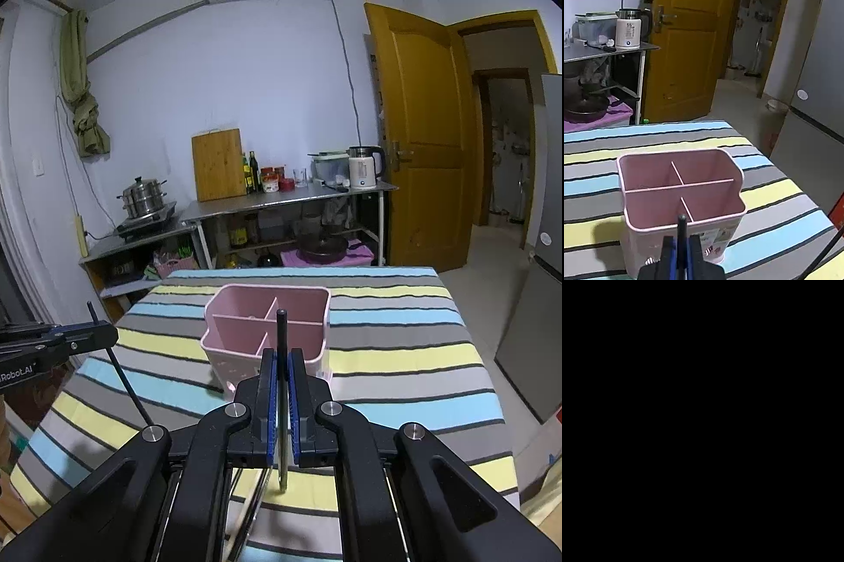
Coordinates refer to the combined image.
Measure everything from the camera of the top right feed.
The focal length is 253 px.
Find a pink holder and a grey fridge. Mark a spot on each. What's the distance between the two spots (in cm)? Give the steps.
Pink holder: pixel (679, 191), depth ≈ 29.9 cm
Grey fridge: pixel (842, 68), depth ≈ 91.2 cm
Gap in the image plane ≈ 91.9 cm
Depth gap = 91.2 − 29.9 = 61.3 cm
Straight-line distance = √(gap in the image plane² + depth gap²) = √(91.9² + 61.3²) = 110.5 cm
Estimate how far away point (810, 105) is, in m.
1.11
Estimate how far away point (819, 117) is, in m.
1.10
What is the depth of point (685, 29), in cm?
156.2
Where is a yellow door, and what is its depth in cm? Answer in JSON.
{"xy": [692, 7], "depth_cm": 147.7}
